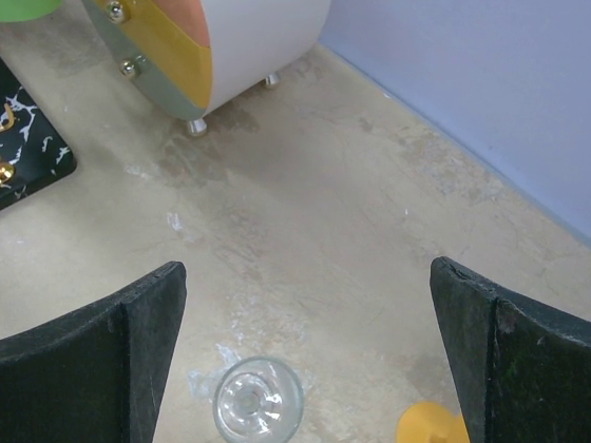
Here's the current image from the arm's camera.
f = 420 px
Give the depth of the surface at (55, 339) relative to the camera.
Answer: Relative to the camera, the surface at (55, 339) sits at a depth of 8.1 centimeters.
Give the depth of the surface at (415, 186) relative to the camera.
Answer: Relative to the camera, the surface at (415, 186) sits at a depth of 55.0 centimeters.
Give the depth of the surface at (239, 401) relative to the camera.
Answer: Relative to the camera, the surface at (239, 401) sits at a depth of 40.4 centimeters.
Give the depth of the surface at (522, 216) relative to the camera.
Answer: Relative to the camera, the surface at (522, 216) sits at a depth of 56.8 centimeters.
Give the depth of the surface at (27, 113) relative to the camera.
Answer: Relative to the camera, the surface at (27, 113) sits at a depth of 46.0 centimeters.
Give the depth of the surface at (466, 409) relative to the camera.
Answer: Relative to the camera, the surface at (466, 409) sits at a depth of 11.5 centimeters.
